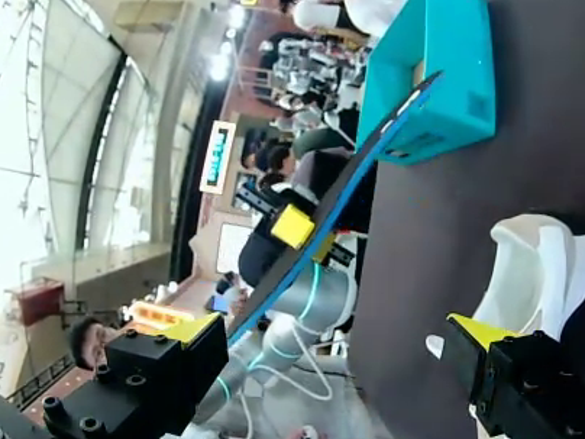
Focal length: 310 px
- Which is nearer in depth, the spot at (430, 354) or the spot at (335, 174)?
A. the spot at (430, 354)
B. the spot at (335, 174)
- A
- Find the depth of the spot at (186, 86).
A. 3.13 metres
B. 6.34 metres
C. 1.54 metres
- B
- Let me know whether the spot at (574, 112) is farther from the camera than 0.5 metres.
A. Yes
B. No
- B
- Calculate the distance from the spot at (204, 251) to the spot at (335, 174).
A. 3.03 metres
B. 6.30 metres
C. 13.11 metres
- B
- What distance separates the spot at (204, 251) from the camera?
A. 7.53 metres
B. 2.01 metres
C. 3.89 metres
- A
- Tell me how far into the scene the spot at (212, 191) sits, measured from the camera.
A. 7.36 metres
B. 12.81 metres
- A
